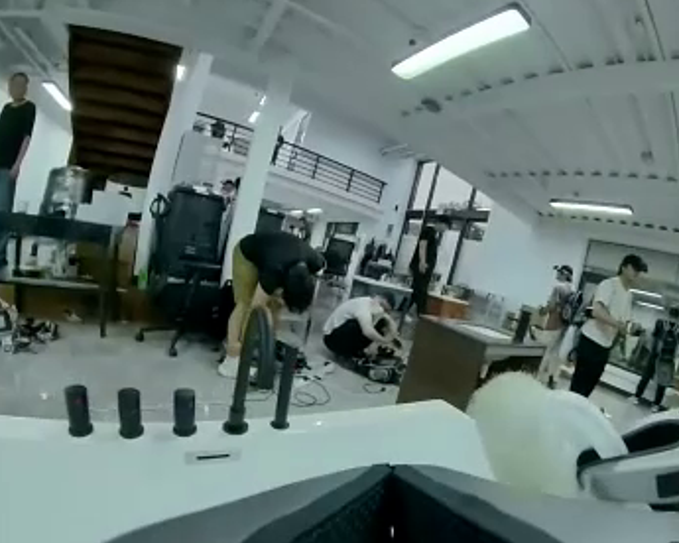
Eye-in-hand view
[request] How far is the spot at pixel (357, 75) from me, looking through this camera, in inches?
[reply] Roughly 111.1 in from the viewpoint.
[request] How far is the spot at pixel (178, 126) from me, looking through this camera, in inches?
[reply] Roughly 110.2 in from the viewpoint.
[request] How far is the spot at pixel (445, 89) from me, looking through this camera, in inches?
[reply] Roughly 102.1 in from the viewpoint.
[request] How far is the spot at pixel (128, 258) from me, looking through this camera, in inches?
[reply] Roughly 97.9 in from the viewpoint.
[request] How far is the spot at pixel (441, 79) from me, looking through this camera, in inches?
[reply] Roughly 97.3 in from the viewpoint.
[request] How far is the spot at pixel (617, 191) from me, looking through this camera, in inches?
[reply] Roughly 113.3 in from the viewpoint.
